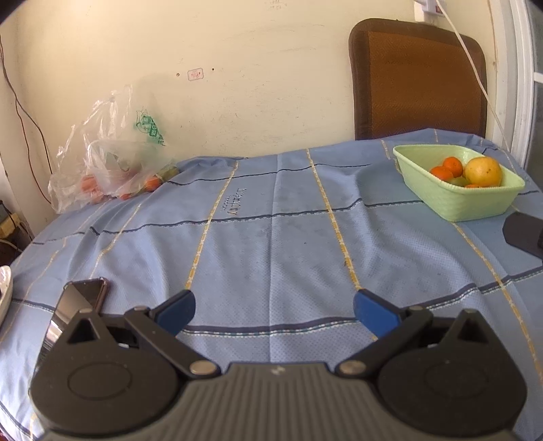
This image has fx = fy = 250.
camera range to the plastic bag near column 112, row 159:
0.377 m
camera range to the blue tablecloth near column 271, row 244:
0.271 m
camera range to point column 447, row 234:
0.241 m
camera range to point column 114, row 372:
0.047 m
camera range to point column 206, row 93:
0.457 m
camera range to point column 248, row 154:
0.543 m
